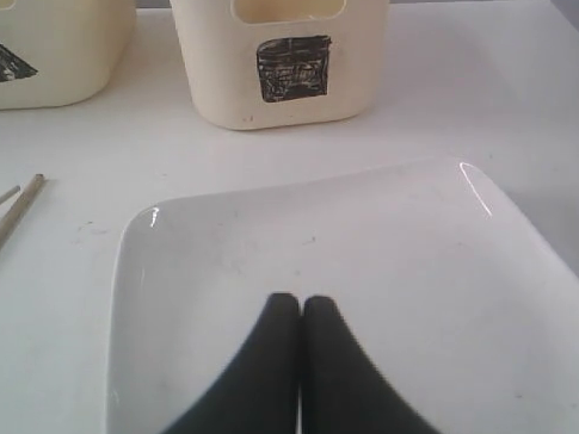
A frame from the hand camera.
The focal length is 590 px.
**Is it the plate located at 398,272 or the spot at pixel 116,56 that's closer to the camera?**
plate located at 398,272

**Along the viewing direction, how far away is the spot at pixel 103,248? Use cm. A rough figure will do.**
39

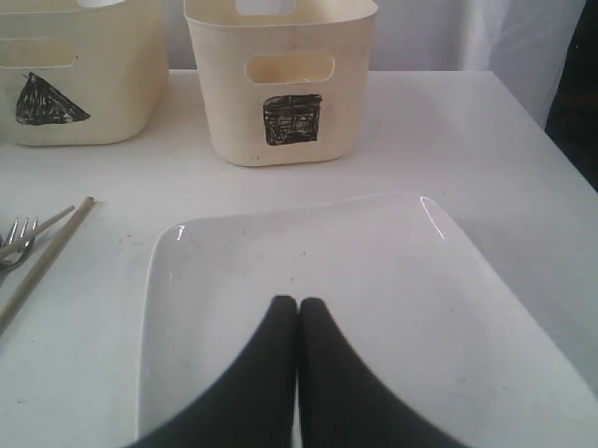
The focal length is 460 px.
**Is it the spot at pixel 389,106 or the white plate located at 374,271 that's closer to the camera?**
white plate located at 374,271

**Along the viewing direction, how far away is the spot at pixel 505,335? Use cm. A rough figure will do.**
31

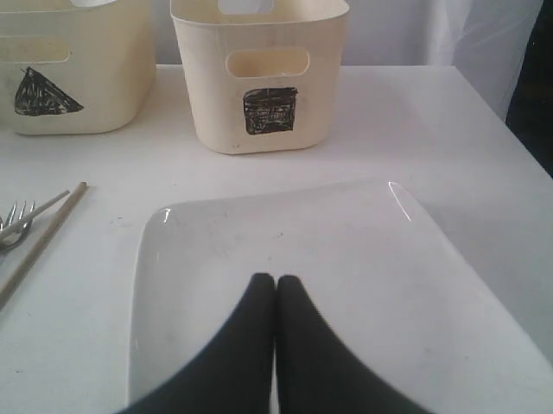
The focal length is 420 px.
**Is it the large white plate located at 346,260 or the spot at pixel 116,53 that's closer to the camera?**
large white plate located at 346,260

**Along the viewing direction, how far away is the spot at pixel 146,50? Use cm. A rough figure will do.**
61

